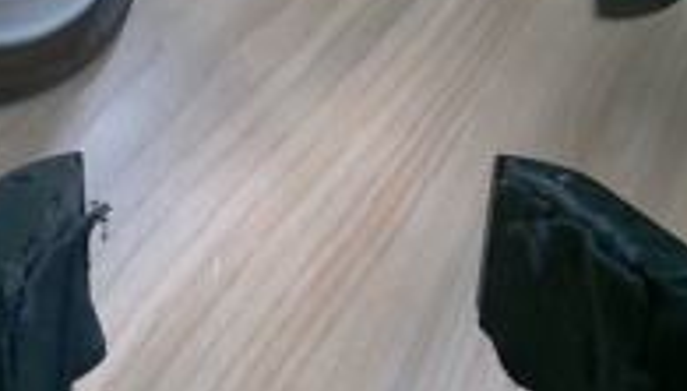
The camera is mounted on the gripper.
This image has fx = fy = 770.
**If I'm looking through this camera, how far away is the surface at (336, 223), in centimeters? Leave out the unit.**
20.5

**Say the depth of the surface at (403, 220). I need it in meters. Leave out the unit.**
0.216

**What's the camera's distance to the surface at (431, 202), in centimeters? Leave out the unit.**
22.3

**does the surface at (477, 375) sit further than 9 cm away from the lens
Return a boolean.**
True

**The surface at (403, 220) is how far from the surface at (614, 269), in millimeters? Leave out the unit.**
135

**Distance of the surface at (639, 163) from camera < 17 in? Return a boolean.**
True

